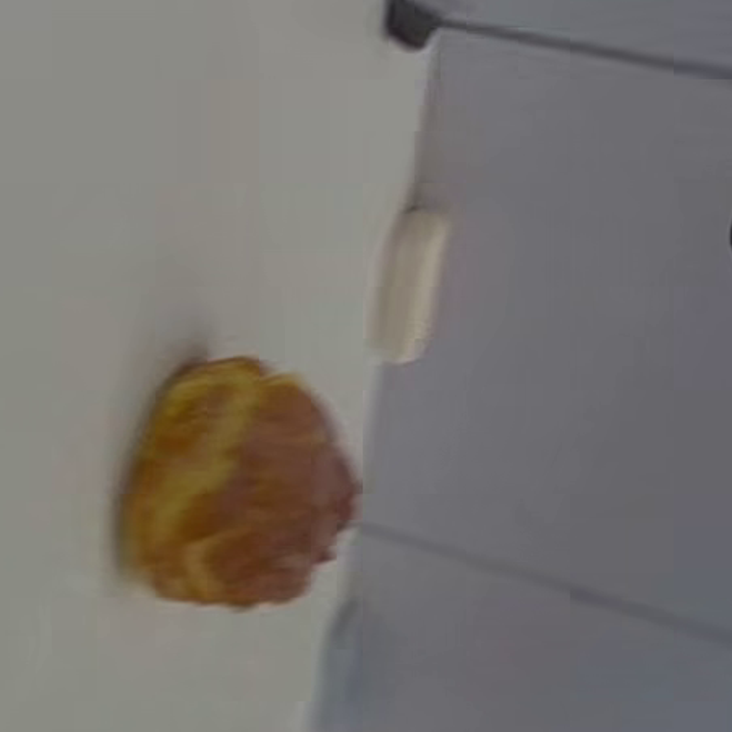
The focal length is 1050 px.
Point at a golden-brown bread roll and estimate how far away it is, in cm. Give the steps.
Pixel: (238, 483)
Edges: (198, 604), (281, 373)
Span in the image = √((281 − 198)² + (604 − 373)²) = 245 px
Physical span ≈ 6.9 cm
Depth = focal length × physical span / span in the image = 1050 × 6.9 / 245 = 29.6 cm
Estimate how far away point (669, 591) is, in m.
0.724
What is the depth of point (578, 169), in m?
0.650
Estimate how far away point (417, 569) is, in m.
0.800
